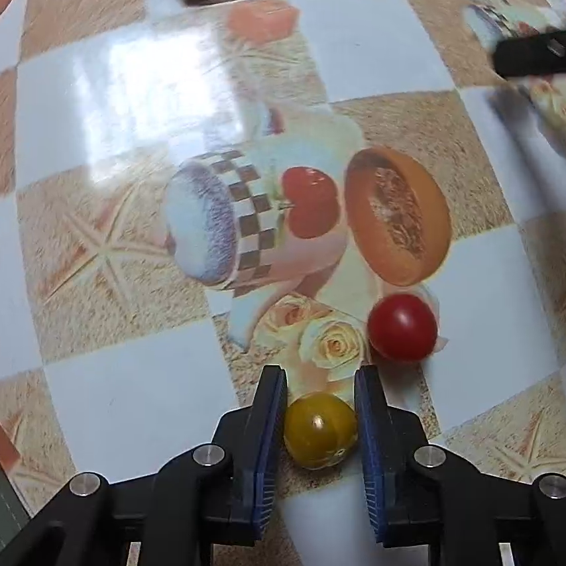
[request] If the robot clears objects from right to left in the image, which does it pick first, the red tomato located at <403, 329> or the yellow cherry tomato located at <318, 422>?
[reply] the red tomato
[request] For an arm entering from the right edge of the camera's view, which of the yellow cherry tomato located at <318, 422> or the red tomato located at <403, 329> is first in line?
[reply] the red tomato
